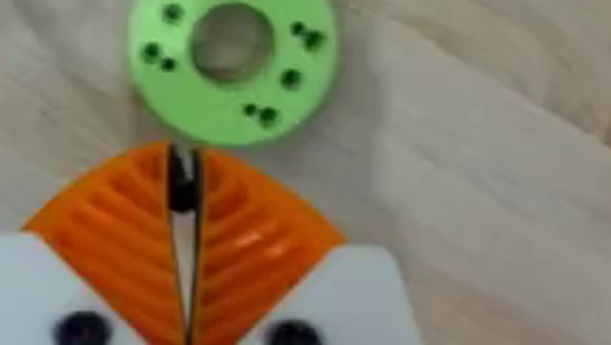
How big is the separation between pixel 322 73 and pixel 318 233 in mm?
176

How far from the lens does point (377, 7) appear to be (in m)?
0.350

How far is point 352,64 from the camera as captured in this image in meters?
0.357

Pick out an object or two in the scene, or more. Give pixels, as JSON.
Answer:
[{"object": "thin dark screw", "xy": [182, 182]}]

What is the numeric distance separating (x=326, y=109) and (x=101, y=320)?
23.2 centimetres

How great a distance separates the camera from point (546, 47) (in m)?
0.370

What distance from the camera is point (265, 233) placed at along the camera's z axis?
0.166 metres

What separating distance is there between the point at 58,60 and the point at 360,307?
0.232 metres

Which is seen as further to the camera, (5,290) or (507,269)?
(507,269)

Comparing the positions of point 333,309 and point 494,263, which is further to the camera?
point 494,263

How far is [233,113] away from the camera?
0.333 m

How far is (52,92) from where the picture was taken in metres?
0.336

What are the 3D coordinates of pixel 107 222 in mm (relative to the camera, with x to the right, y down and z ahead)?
(-43, 11, 165)

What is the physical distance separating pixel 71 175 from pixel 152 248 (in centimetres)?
20.2

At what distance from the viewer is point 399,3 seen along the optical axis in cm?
35.2

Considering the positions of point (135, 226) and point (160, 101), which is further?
point (160, 101)

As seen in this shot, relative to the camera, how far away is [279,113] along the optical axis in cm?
33.7

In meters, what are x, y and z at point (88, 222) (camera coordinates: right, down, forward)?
(-0.047, 0.011, 0.164)
